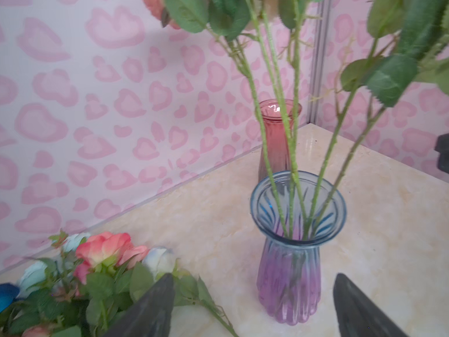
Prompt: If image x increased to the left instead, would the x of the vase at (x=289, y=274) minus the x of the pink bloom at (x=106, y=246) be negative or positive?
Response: Negative

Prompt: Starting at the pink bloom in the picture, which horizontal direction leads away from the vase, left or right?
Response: Left

